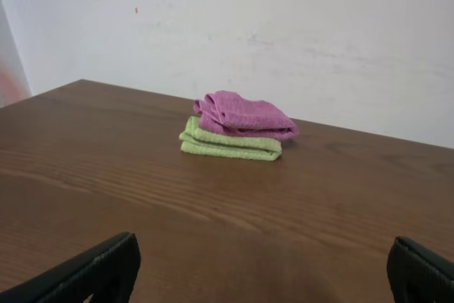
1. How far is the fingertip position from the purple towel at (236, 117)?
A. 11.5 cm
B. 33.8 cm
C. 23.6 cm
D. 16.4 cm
B.
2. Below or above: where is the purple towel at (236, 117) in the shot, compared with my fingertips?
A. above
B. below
A.
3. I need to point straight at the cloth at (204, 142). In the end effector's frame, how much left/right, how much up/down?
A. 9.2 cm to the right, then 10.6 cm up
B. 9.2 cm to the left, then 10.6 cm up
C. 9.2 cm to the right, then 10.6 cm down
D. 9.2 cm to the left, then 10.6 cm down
D.
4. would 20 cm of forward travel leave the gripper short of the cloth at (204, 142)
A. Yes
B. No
A.
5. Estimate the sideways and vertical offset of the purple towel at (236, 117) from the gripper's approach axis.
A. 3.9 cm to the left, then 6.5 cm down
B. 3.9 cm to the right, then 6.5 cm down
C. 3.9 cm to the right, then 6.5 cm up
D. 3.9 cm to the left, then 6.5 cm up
A.
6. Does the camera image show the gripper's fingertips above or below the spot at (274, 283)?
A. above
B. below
A.
